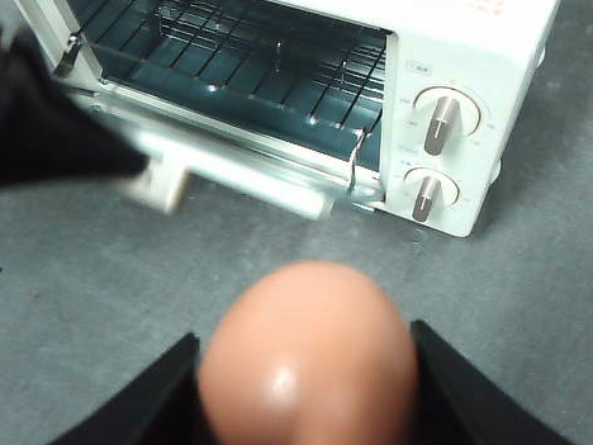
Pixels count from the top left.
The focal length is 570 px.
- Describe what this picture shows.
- A gripper holds a brown egg in front of a white toaster oven with its door open, on a dark grey surface.
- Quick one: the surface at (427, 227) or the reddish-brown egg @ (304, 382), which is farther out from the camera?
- the surface at (427, 227)
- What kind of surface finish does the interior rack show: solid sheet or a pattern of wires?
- a pattern of wires
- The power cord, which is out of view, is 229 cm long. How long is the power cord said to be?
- 229 cm
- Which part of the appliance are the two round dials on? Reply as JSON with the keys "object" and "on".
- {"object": "two round dials", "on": "white front panel to the right of the opening"}
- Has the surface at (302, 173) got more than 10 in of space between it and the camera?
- yep
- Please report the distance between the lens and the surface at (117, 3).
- 19.4 in
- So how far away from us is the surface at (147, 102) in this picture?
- 18.5 in
